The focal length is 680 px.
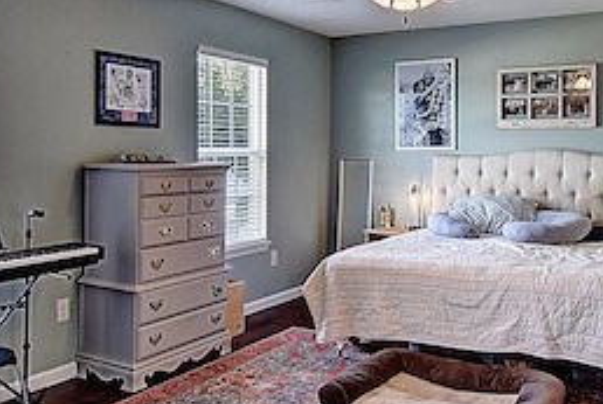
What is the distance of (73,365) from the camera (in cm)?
424

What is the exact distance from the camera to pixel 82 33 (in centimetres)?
416

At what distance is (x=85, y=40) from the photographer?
4.18 meters

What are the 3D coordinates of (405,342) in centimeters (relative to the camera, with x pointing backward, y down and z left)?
(-425, 85, -64)

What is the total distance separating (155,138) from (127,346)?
148 cm

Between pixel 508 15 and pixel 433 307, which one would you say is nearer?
pixel 433 307

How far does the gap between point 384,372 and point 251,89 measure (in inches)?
113

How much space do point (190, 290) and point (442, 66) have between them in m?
3.29

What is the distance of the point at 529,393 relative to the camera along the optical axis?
11.1ft

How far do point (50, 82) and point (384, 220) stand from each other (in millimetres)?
3497

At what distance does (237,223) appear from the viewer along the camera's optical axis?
5754mm

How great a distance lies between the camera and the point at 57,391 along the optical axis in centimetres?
401

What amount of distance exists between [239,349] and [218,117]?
1.82m

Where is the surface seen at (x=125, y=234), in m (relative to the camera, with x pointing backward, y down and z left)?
(-4.06, 0.18, 1.04)

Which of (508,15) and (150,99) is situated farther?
(508,15)

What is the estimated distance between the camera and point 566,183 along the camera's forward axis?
556 centimetres

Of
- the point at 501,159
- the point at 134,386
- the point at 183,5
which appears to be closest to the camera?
the point at 134,386

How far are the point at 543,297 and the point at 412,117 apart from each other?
3059mm

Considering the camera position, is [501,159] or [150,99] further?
[501,159]

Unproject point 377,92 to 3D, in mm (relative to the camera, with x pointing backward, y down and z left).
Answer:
(-6645, -1091, -745)

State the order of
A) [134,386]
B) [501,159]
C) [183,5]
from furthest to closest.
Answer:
[501,159] > [183,5] > [134,386]

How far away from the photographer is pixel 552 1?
201 inches

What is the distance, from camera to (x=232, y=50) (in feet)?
17.8
